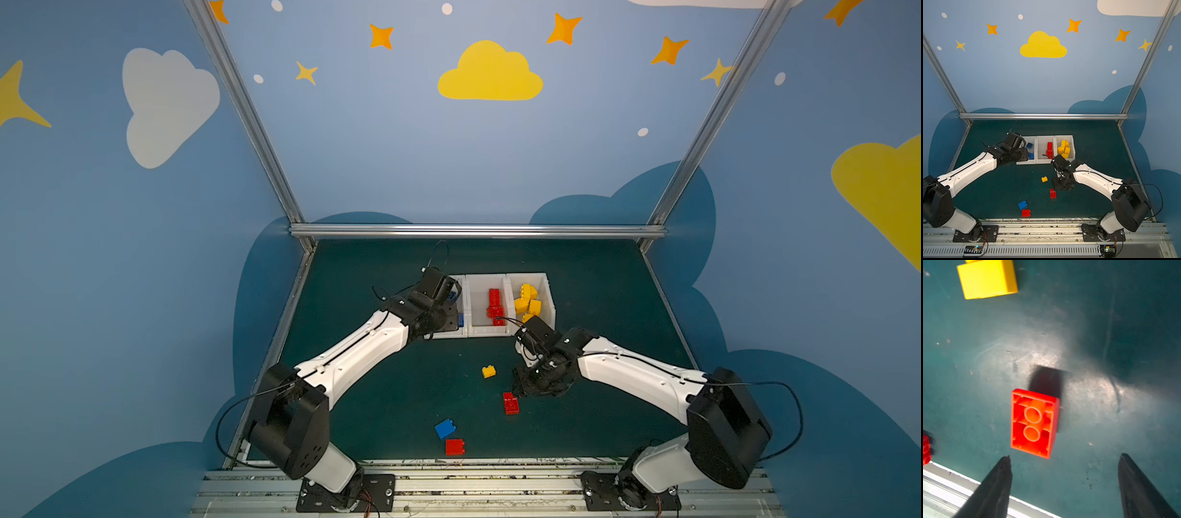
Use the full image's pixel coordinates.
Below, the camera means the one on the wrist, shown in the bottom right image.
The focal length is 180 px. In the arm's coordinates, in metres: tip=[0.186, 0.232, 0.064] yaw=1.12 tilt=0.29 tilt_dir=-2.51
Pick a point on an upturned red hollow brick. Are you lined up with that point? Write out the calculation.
Upturned red hollow brick: at (1034, 422)
Going straight down, the gripper lands at: (1075, 408)
Gap right in the picture ≈ -0.026 m
Gap up in the picture ≈ -0.001 m
Picture right, in the arm's axes = (cos(yaw), sin(yaw)) = (cos(1.12), sin(1.12)) = (0.436, 0.900)
Picture up, in the arm's axes = (-sin(yaw), cos(yaw)) = (-0.900, 0.436)
Move = gap right × picture right + gap up × picture up = -0.026 × (0.436, 0.900) + (-0.001) × (-0.900, 0.436) = (-0.010, -0.024) m
Target = tip + move = (0.186, 0.232) + (-0.010, -0.024) = (0.176, 0.208) m
Length of the move = √((-0.010)² + (-0.024)²) = 0.026 m
Lined up (within 0.02 m)? 0.026 ≥ 0.02, so no
